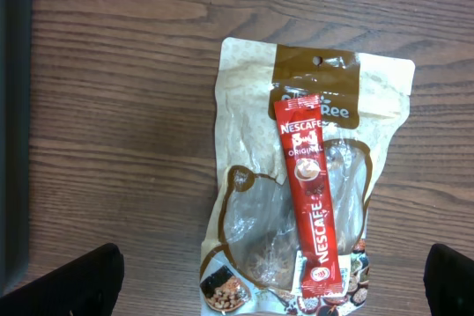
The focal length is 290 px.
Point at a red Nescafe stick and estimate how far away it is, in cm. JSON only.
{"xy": [298, 111], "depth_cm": 20.5}
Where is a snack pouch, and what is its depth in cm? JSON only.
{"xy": [270, 73], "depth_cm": 21.9}
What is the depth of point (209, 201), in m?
0.248
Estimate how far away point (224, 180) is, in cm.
23.3
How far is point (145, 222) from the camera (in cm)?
24.9
